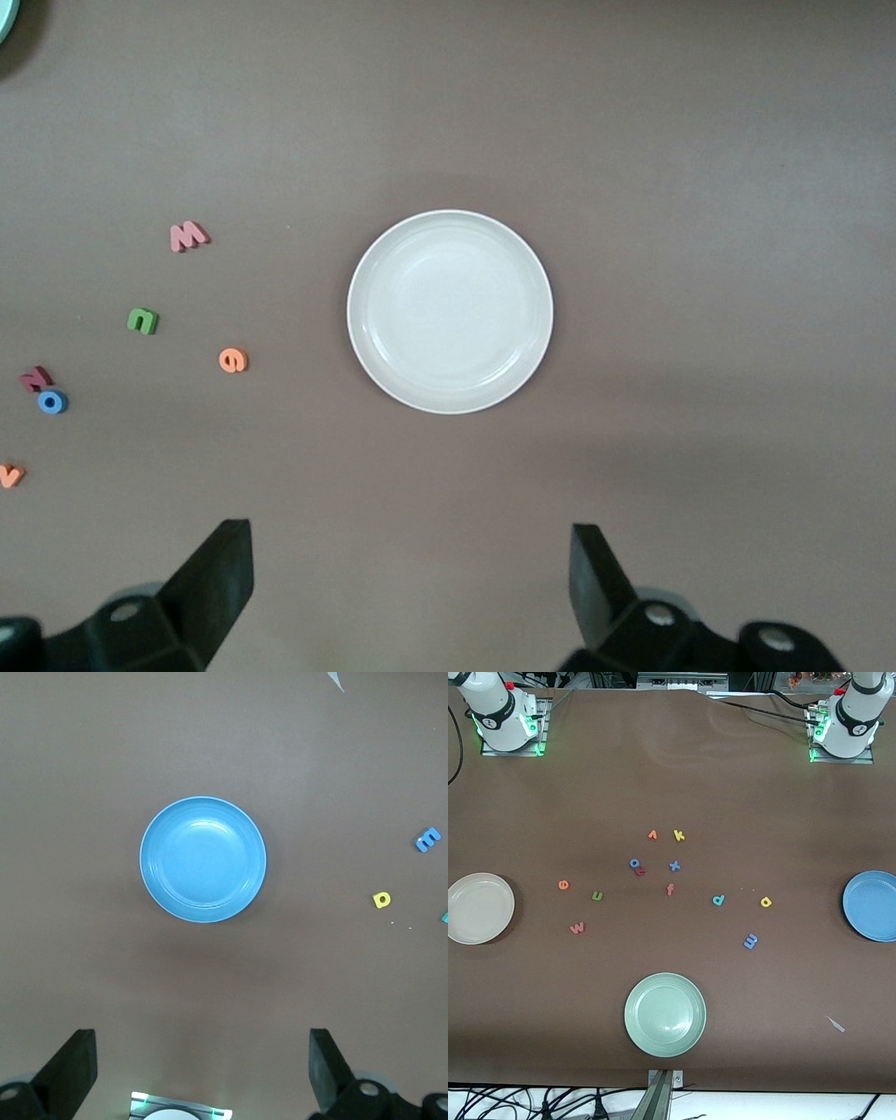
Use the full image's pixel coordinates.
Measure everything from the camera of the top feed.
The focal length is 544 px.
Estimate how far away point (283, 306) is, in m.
0.549
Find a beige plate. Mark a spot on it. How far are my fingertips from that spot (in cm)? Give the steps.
Where the fingertips would meet: pixel (415, 534), depth ≈ 16.4 cm
Beige plate: pixel (451, 311), depth ≈ 54.2 cm
Forward = object depth - fingertip depth = 54.2 - 16.4 = 37.8 cm
Right of the fingertips ≈ 1.1 cm
Down from the fingertips ≈ -8.6 cm
Total distance = √(forward² + right² + down²) = √(37.8² + 1.1² + (-8.6)²) = 38.8 cm
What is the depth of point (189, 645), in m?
0.115
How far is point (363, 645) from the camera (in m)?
0.616
